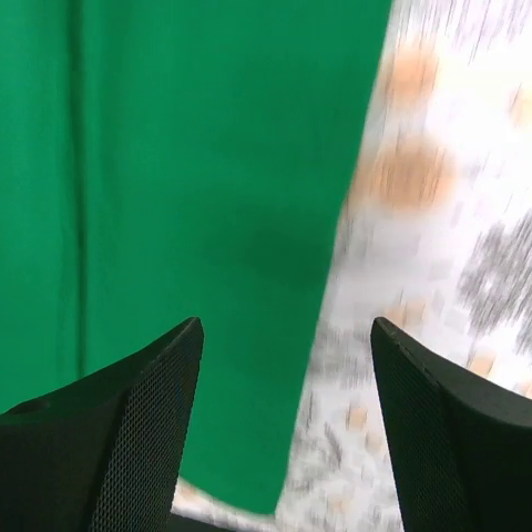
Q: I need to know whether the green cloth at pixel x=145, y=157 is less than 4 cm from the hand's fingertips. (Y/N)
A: N
